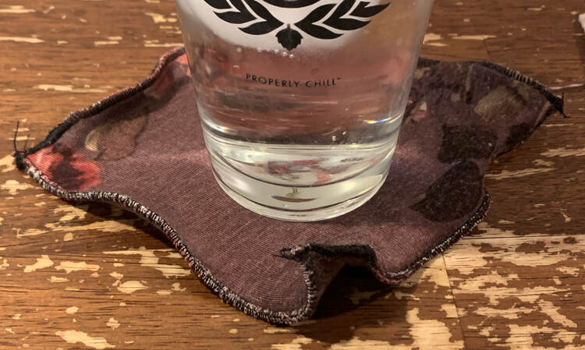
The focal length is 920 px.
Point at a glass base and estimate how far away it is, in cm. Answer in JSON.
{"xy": [300, 196], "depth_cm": 29.4}
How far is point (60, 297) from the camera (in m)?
0.282
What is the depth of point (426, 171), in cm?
31.4
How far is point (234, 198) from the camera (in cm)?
30.5
